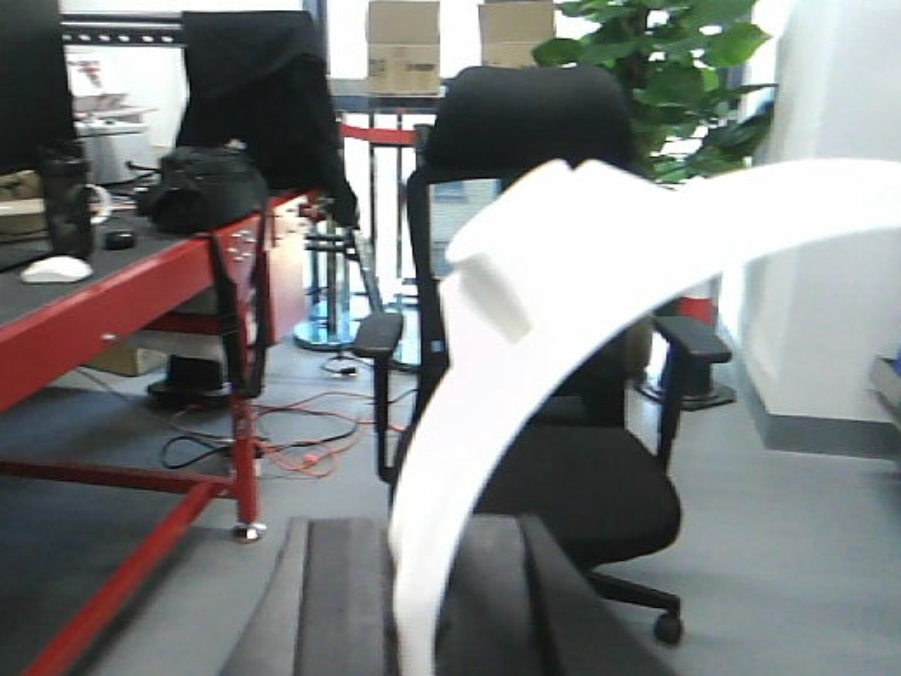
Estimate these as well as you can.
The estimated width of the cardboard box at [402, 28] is 0.2 meters.
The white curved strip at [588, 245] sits 0.1 meters from the camera.
